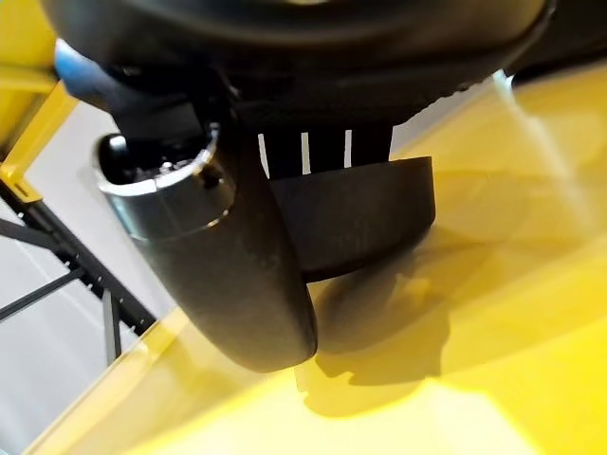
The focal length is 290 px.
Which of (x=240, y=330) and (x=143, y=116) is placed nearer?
(x=143, y=116)

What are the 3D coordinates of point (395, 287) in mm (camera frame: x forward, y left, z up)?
(116, -37, -21)

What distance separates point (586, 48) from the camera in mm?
162

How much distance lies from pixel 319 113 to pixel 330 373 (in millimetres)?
85

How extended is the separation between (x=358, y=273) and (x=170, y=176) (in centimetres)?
10.7

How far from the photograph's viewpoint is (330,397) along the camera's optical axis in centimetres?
9.4

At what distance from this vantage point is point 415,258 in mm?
123

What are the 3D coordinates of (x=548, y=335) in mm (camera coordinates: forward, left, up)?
(66, -57, -23)

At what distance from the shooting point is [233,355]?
81mm

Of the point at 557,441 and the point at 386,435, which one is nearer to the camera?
the point at 557,441

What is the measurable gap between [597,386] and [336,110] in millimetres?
77

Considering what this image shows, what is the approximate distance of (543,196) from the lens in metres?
0.10

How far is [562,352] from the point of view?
0.06m

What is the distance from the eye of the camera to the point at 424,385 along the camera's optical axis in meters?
0.08

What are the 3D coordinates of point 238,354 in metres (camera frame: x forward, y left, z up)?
(0.080, 0.018, -0.033)

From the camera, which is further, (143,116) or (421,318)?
(421,318)

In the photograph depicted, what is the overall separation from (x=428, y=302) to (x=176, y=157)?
0.09m

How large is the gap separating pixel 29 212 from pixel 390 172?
65.9 cm

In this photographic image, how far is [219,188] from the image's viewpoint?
0.170ft

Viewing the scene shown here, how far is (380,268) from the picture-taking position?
131mm

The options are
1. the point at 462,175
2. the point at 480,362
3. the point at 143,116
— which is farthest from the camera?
the point at 462,175

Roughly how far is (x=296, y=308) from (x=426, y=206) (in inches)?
2.46

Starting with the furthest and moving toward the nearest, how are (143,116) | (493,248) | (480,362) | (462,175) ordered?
1. (462,175)
2. (493,248)
3. (480,362)
4. (143,116)
